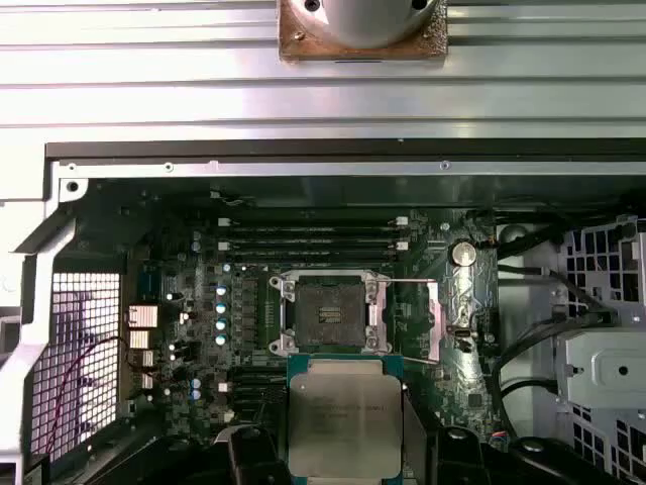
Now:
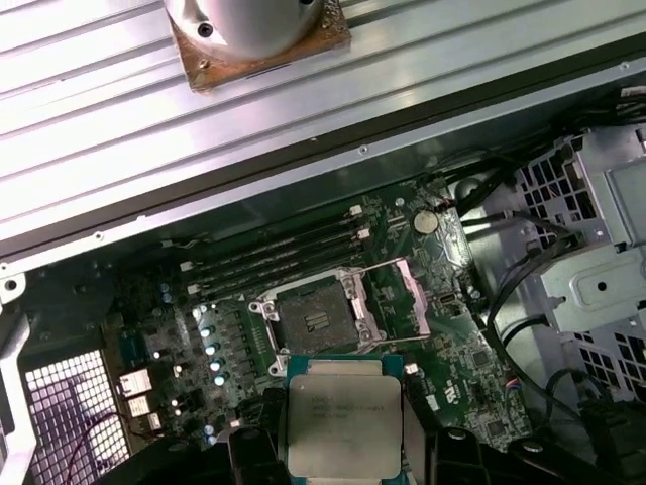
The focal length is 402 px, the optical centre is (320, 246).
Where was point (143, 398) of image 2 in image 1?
[145, 333]
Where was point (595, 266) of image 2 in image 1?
[622, 349]
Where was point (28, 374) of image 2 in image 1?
[56, 275]
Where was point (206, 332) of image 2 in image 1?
[222, 291]
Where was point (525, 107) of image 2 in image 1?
[614, 174]
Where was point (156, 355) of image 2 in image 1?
[169, 296]
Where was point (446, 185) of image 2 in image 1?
[495, 225]
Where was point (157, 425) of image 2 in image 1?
[150, 363]
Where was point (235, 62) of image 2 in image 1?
[329, 43]
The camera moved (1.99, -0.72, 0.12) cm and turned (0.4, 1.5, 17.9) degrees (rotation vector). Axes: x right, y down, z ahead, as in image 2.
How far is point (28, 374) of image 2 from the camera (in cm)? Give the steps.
In image 1: (56, 275)
Lens distortion: small
Corrected for the turn = (56, 275) rotated by (-0.4, -1.5, -17.9) degrees = (63, 361)
Parallax in x = 63 − 28 = 35 px
Pixels from centre = 63 − 320 = -257 px
Depth = (focal length × move right − pixels from centre × move ahead) ÷ parallax = (402 × 1.99 − (-257) × 0.12) ÷ 35 = (799.98 − (-30.84)) ÷ 35 = 830.82 ÷ 35 = 23.7 cm
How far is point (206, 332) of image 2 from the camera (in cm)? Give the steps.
In image 1: (222, 291)
Lens distortion: small
Corrected for the turn = (222, 291) rotated by (-0.4, -1.5, -17.9) degrees = (230, 324)
Parallax in x = 230 − 206 = 24 px
Pixels from centre = 230 − 320 = -90 px
Depth = (focal length × move right − pixels from centre × move ahead) ÷ parallax = (402 × 1.99 − (-90) × 0.12) ÷ 24 = (799.98 − (-10.8)) ÷ 24 = 810.78 ÷ 24 = 33.8 cm
